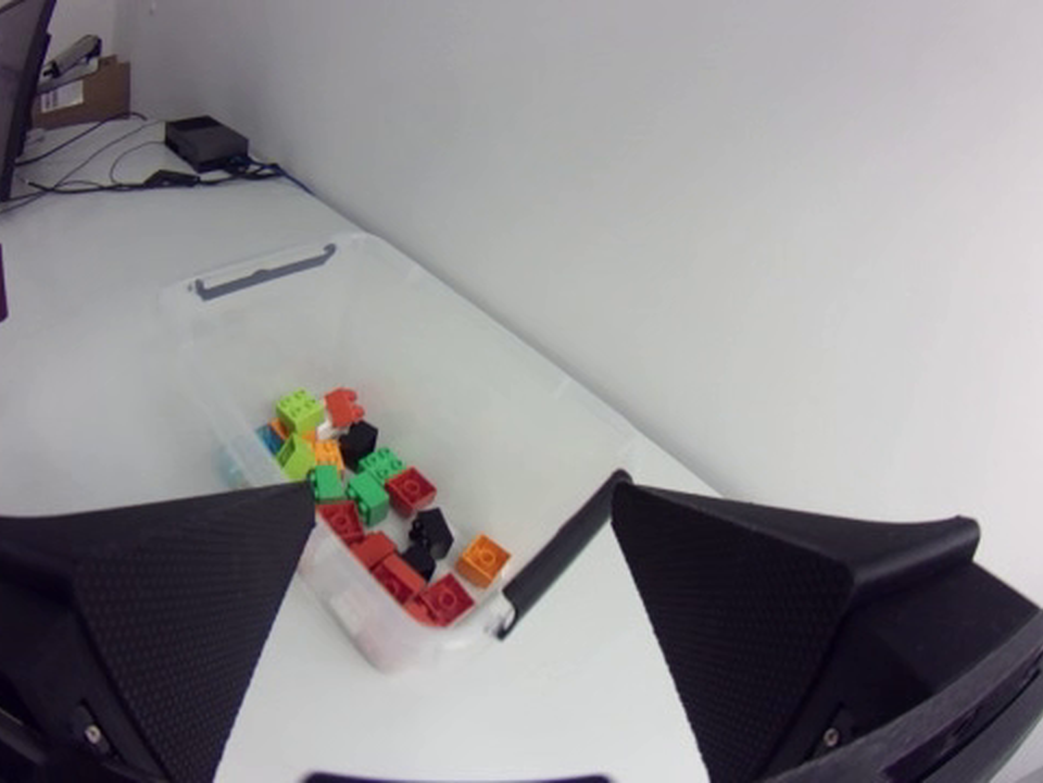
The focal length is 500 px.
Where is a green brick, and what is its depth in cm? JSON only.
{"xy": [366, 490], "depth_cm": 37.5}
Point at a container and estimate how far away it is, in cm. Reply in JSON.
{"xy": [322, 316], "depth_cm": 39.8}
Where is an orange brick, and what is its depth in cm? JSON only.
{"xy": [485, 555], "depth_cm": 36.8}
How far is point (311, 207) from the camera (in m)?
0.80
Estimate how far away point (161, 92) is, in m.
1.24
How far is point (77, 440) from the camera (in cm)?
35.1
